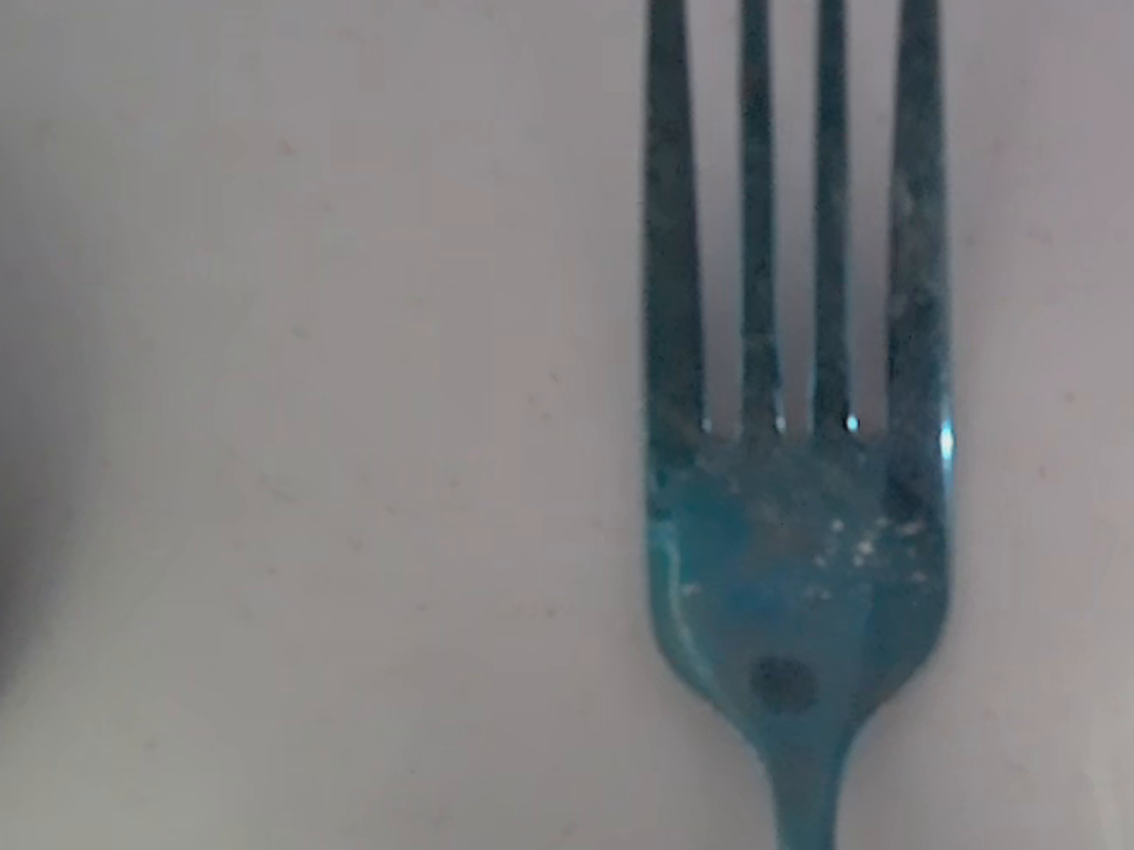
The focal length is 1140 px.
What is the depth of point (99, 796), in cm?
8.9
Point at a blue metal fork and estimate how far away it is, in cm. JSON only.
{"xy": [796, 522], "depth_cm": 8.5}
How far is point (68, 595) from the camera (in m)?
0.09
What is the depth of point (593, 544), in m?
0.09
